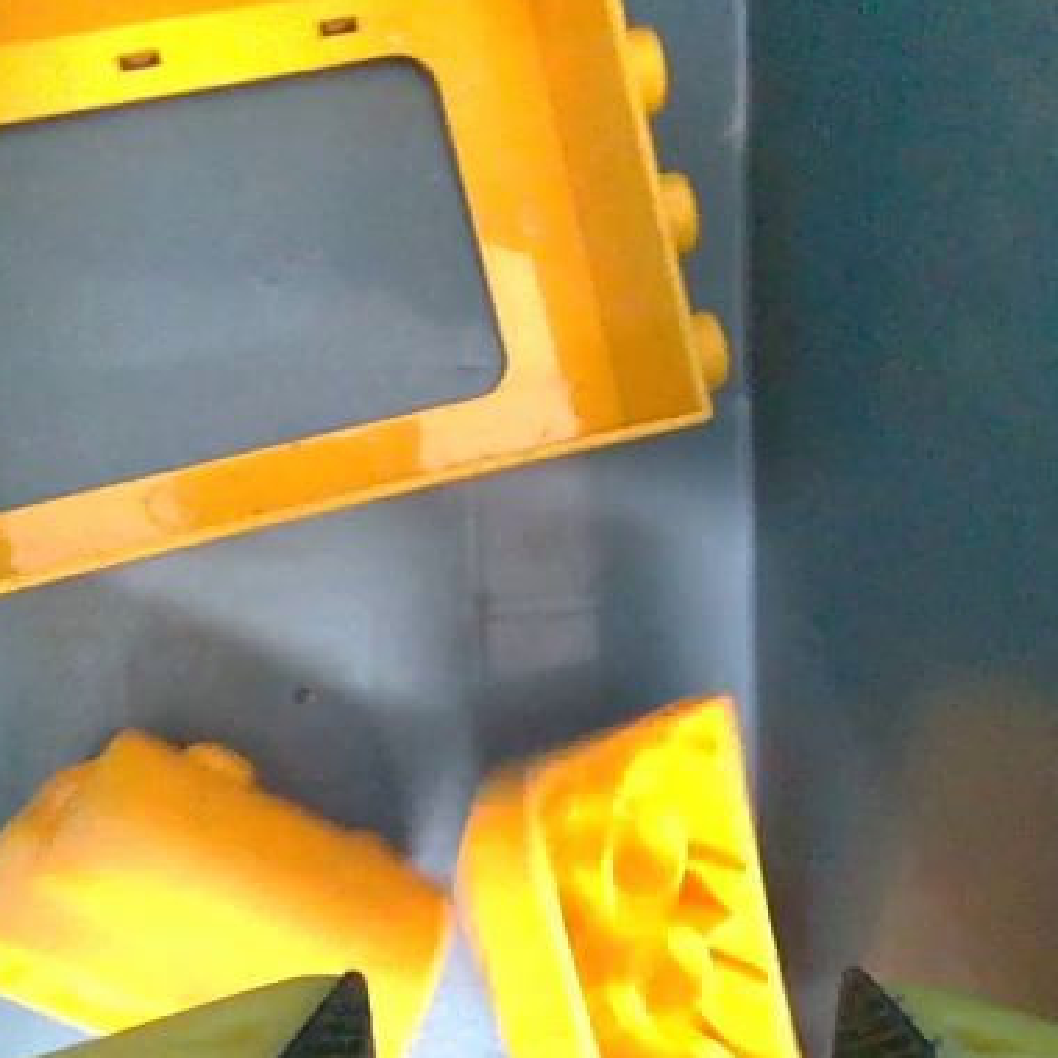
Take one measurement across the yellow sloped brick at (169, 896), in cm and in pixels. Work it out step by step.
Physical size ~ 5.2 cm
Edge pixels: (4, 829), (430, 1002)
Size in pixels = sqrt((430 - 4)**2 + (1002 - 829)**2) = 460 px
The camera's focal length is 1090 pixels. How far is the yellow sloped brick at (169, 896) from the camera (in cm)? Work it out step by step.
Depth = focal length * physical size / size in pixels = 1090 * 5.2 / 460 = 12.3 cm
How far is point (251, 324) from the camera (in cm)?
14.0
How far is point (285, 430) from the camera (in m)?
0.142
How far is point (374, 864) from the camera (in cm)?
12.7
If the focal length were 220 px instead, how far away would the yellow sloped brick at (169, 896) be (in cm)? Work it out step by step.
Depth = focal length * physical size / size in pixels = 220 * 5.2 / 460 = 2.5 cm
